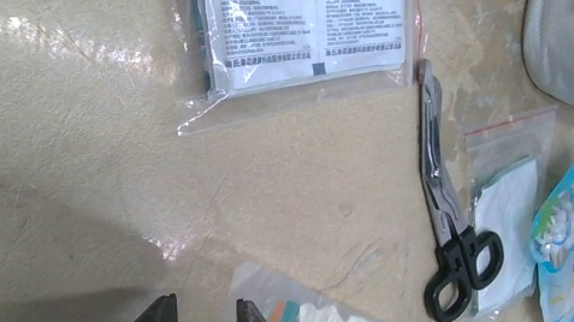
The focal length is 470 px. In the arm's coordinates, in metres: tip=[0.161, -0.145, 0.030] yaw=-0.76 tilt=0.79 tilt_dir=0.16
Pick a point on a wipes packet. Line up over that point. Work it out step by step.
Wipes packet: pixel (564, 231)
Going straight down, the gripper lands at: (173, 283)
Offset right in the picture ≈ 0.271 m
Offset up in the picture ≈ -0.013 m (measured in the arm's xy plane; from this camera angle, the point appears above the landing spot)
Picture right, in the arm's axes = (cos(yaw), sin(yaw)) = (cos(-0.76), sin(-0.76)) = (0.725, -0.689)
Picture up, in the arm's axes = (-sin(yaw), cos(yaw)) = (0.689, 0.725)
Move = offset right × picture right + offset up × picture up = 0.271 × (0.725, -0.689) + (-0.013) × (0.689, 0.725) = (0.188, -0.196) m
Target = tip + move = (0.161, -0.145) + (0.188, -0.196) = (0.349, -0.341) m
Distance to move = √(0.188² + (-0.196)²) = 0.272 m
Lined up before moving (within 0.02 m)? 0.272 ≥ 0.02, so no
